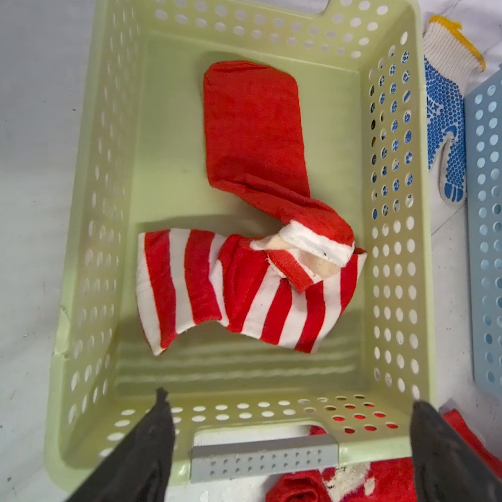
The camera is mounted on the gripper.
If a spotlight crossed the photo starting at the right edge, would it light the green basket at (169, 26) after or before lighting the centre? after
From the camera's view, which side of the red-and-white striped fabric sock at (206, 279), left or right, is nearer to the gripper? right
